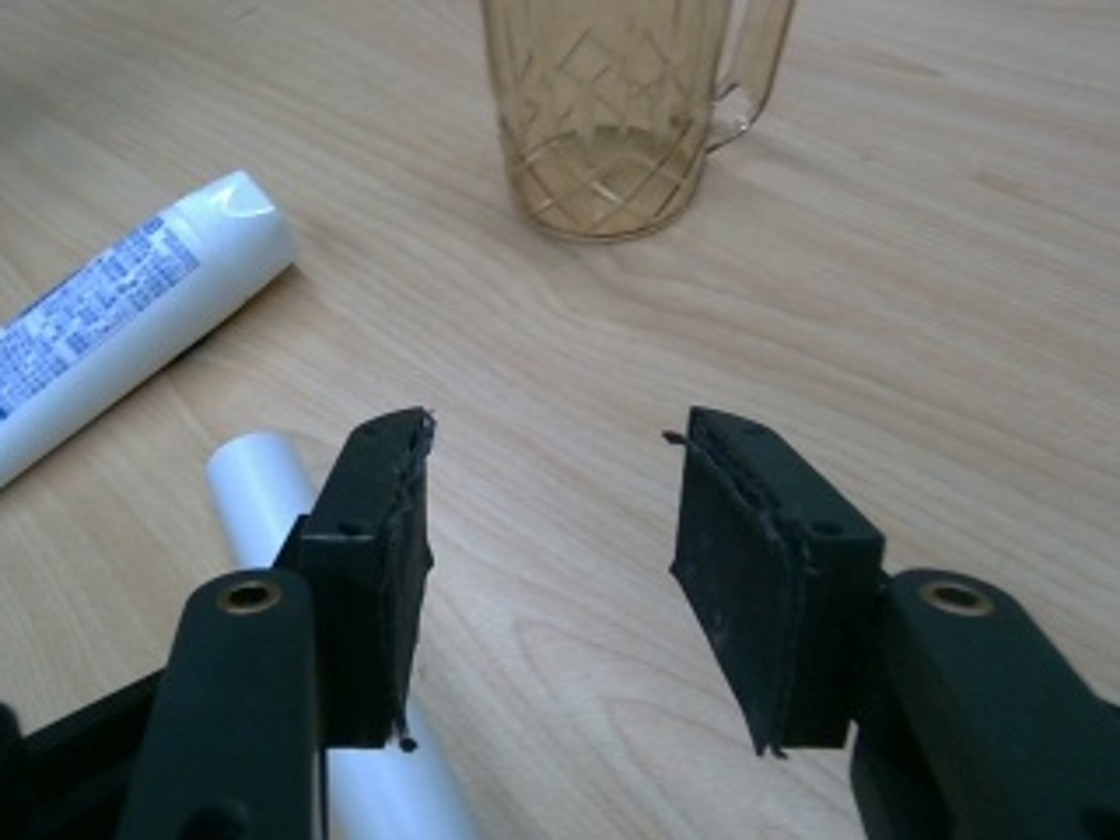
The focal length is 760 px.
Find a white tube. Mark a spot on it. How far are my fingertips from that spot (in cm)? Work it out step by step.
Where the fingertips would meet: at (552, 464), depth ≈ 11.2 cm
White tube: at (162, 288), depth ≈ 23.7 cm
Ahead = object depth − fingertip depth = 23.7 − 11.2 = 12.5 cm
Right of the fingertips ≈ -11.1 cm
Down from the fingertips ≈ -4.7 cm
Total distance = √(ahead² + right² + down²) = √(12.5² + (-11.1)² + (-4.7)²) = 17.4 cm
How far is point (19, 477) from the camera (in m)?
0.237
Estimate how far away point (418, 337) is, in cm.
25.1
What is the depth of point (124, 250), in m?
0.240
